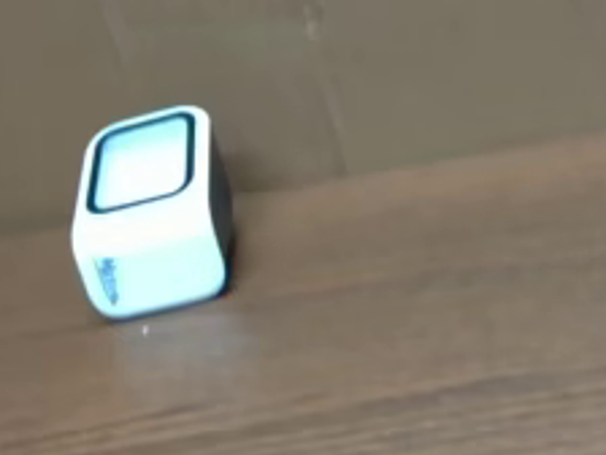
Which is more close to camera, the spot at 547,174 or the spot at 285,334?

That would be the spot at 285,334.

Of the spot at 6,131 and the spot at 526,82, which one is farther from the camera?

The spot at 6,131 is further.

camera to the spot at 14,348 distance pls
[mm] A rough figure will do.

Its depth is about 556 millimetres.

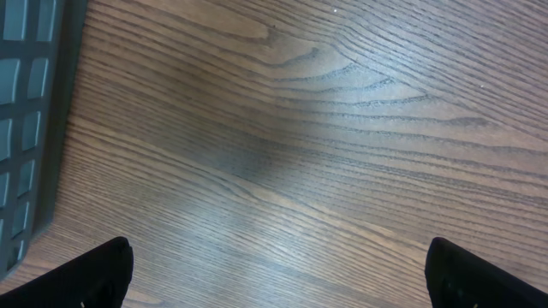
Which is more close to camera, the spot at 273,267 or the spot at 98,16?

That would be the spot at 98,16.

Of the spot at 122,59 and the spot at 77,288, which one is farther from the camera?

The spot at 122,59 is further.

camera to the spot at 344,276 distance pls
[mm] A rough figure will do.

Its depth is about 269 millimetres.

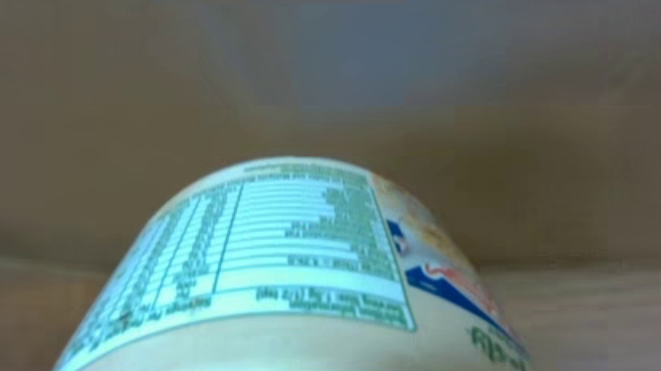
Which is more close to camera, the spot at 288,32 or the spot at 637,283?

That would be the spot at 288,32.

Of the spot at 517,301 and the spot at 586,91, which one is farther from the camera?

The spot at 517,301 is further.

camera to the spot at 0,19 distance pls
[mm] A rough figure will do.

Its depth is about 229 millimetres.

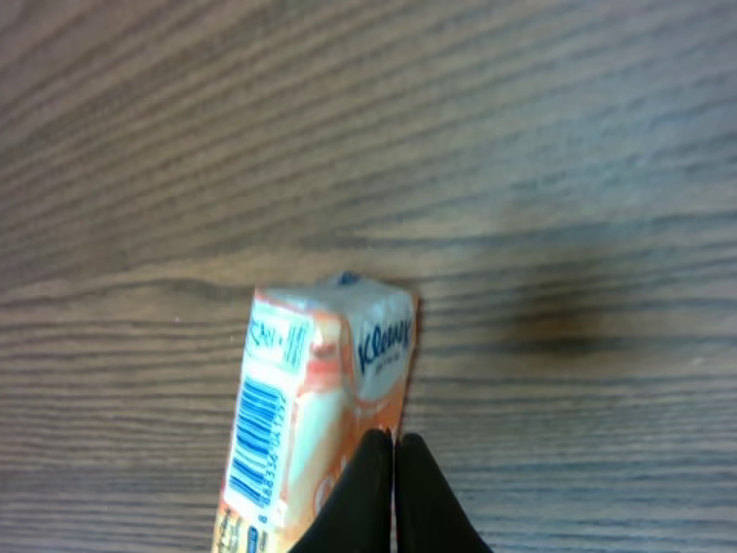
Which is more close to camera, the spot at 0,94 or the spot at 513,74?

That would be the spot at 513,74.

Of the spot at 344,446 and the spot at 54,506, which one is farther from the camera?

The spot at 54,506 is further.

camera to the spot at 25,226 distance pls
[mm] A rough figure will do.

Its depth is about 206 millimetres.

